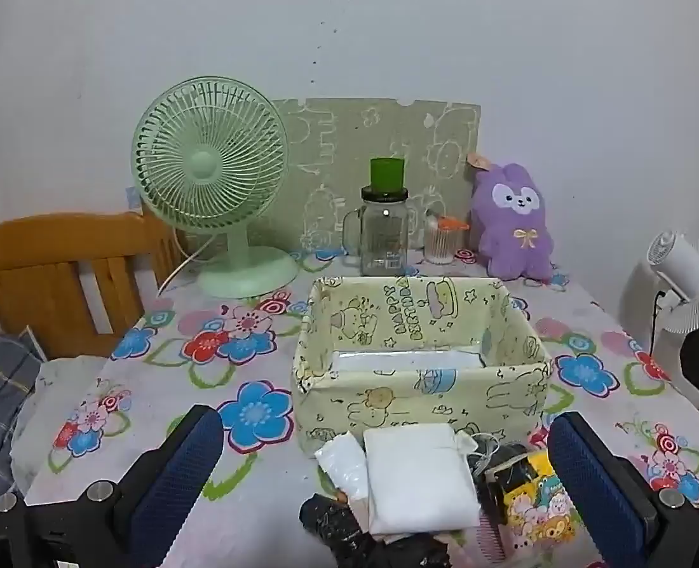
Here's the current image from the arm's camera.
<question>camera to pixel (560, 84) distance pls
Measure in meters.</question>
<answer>The camera is 0.609 meters from pixel (560, 84).</answer>
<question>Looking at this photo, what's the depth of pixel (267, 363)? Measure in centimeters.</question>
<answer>Around 43.3 centimeters.</answer>
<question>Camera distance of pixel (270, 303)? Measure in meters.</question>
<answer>Around 0.561 meters.</answer>
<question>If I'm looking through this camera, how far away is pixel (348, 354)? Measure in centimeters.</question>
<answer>Its depth is about 42.4 centimeters.</answer>
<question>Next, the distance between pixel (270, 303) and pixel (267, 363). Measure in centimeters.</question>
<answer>About 14.3 centimeters apart.</answer>
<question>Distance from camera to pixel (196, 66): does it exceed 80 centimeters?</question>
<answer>no</answer>
